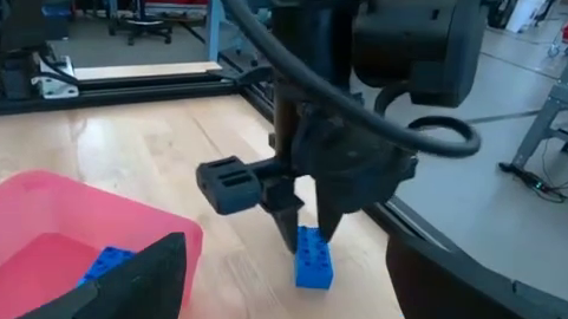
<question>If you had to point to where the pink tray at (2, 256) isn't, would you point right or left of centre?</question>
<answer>Right</answer>
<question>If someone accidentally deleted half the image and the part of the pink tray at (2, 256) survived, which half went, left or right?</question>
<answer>Right</answer>
